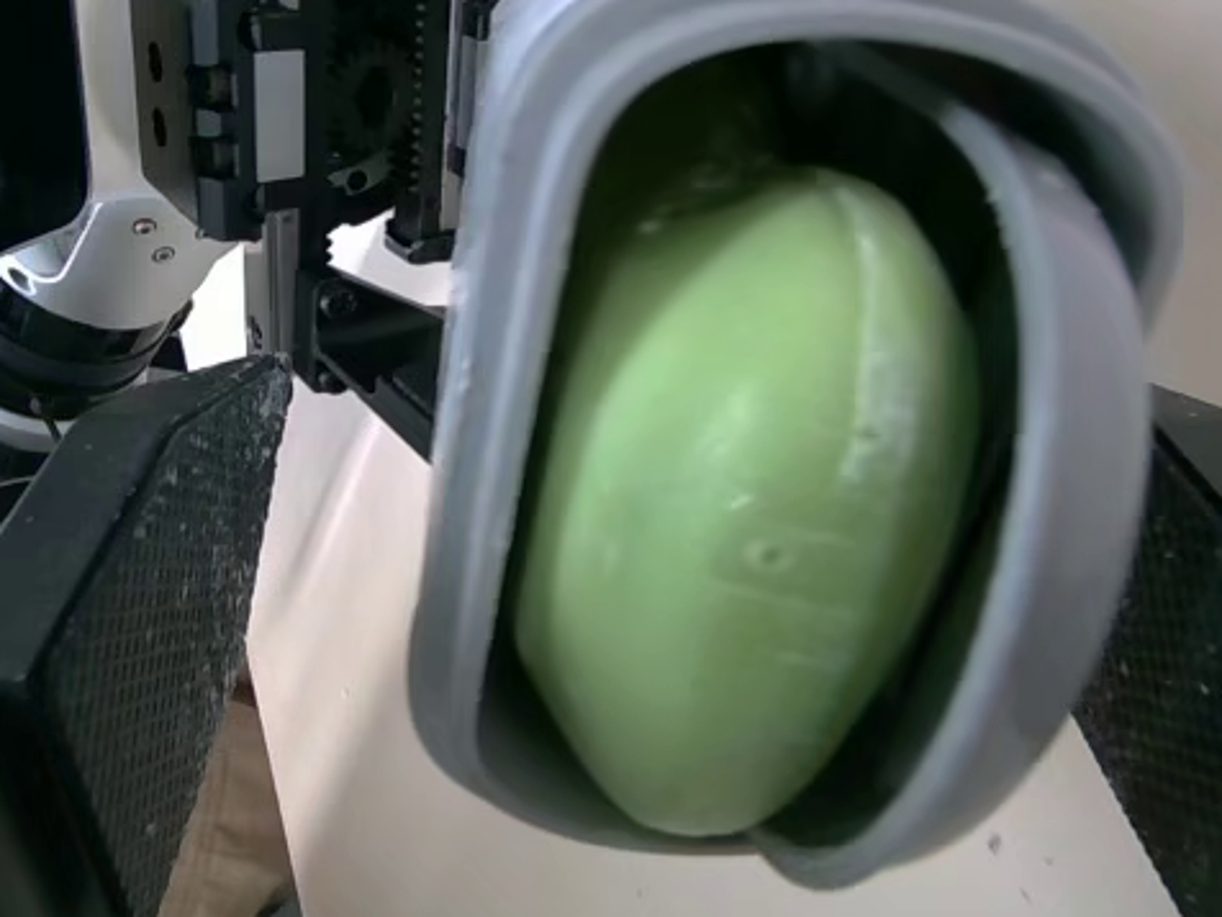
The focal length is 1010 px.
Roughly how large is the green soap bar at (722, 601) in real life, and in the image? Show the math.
Physical size ≈ 3.9 cm
Edges: (676, 834), (808, 174)
Size in pixels = √((808 - 676)² + (834 - 174)²) = 673 px
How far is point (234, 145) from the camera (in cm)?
14.0
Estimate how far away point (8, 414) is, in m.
0.28
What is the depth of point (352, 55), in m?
0.15
